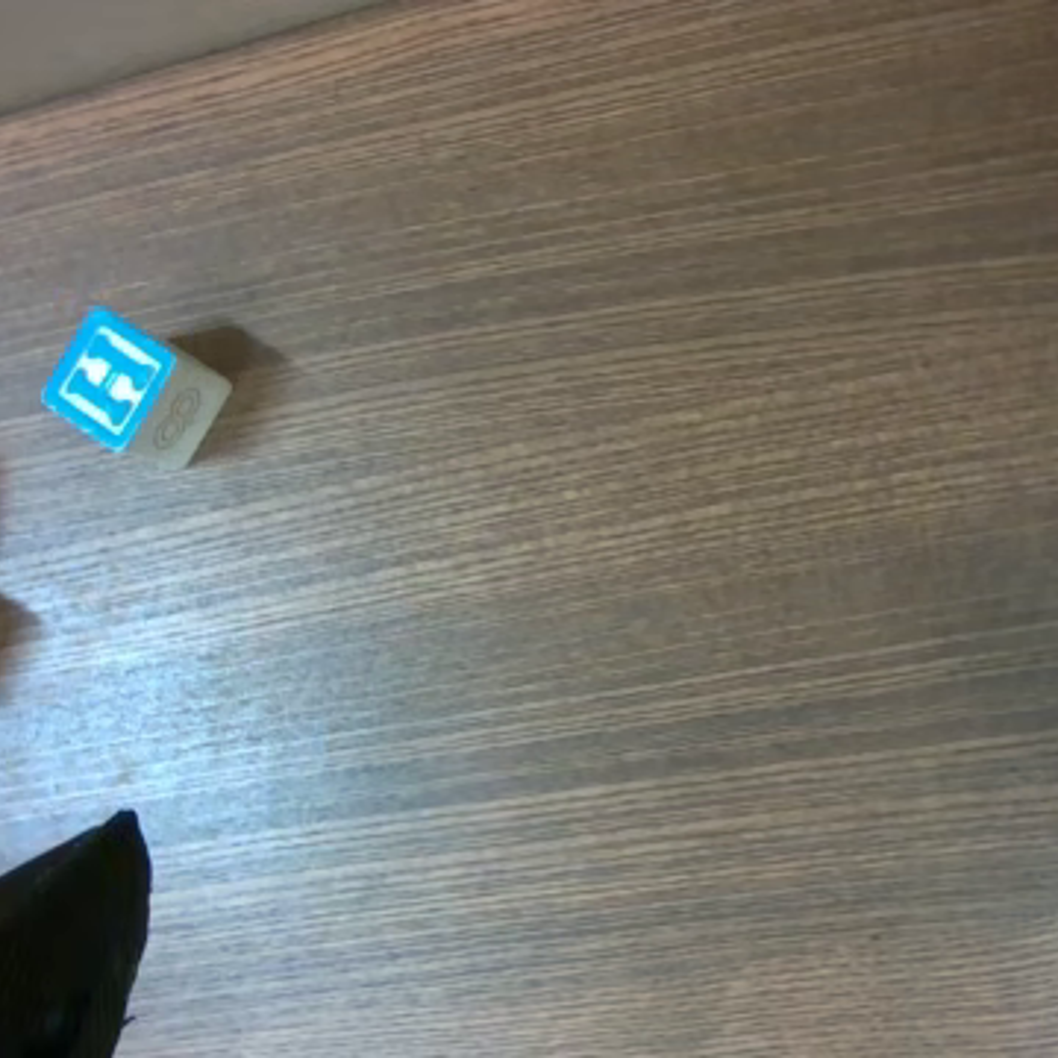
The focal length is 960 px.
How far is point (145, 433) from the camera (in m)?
0.254
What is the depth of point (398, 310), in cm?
27.5
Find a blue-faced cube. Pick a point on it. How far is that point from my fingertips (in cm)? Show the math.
Where the fingertips would meet: pixel (606, 876), depth: about 9.5 cm
Blue-faced cube: pixel (136, 395), depth: about 25.0 cm
Ahead = object depth - fingertip depth = 25.0 - 9.5 = 15.5 cm
Right of the fingertips: about -12.4 cm
Down from the fingertips: about -6.9 cm
Distance = sqrt(ahead^2 + right^2 + down^2) = sqrt(15.5^2 + (-12.4)^2 + (-6.9)^2) = 21.0 cm
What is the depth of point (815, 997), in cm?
24.1
